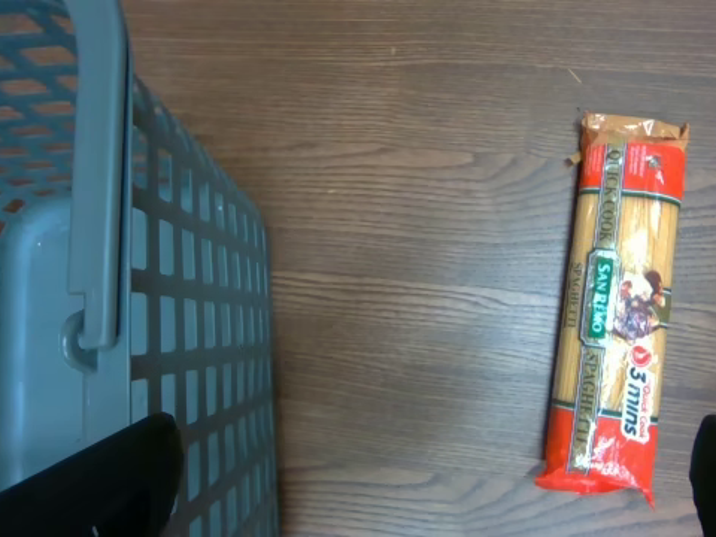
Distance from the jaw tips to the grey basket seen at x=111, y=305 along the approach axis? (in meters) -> 0.072
